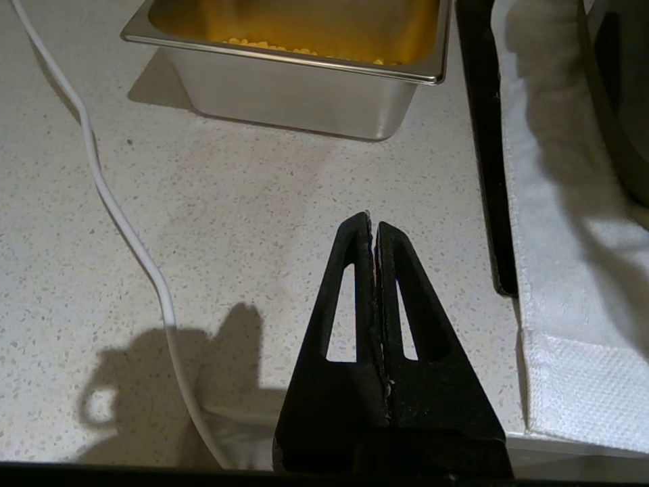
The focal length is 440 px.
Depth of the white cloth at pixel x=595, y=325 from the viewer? 31.3 centimetres
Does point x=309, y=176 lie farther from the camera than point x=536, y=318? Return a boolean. True
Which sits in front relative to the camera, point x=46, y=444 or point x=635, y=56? Point x=46, y=444
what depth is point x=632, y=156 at 35.1 centimetres
